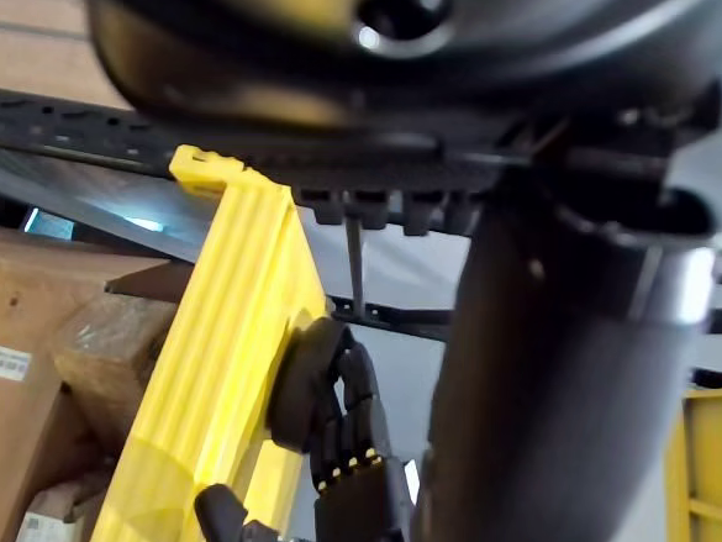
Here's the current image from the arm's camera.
closer to viewer the spot at 184,148 vs the spot at 212,373 = spot at 212,373
the spot at 211,467 vs the spot at 3,352 nearer camera = spot at 211,467
the spot at 373,398/the spot at 622,114 closer to camera = spot at 622,114
the spot at 242,170 distance from lens (cm) = 28
Euclidean distance the spot at 373,398 to the spot at 3,352 (cm) = 42
the spot at 211,467 to the spot at 184,148 dist (cm) = 23
